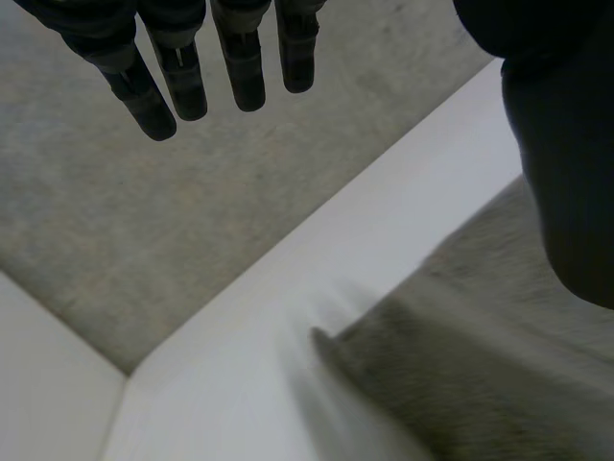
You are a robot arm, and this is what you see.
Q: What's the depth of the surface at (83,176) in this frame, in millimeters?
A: 520 millimeters.
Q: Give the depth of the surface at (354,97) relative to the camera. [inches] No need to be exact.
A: 24 inches.
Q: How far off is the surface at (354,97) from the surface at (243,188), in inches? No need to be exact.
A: 9 inches.
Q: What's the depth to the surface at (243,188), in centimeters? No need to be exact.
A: 58 centimeters.
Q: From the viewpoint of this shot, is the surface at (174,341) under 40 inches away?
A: Yes.
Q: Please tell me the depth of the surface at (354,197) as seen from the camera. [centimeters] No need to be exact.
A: 55 centimeters.
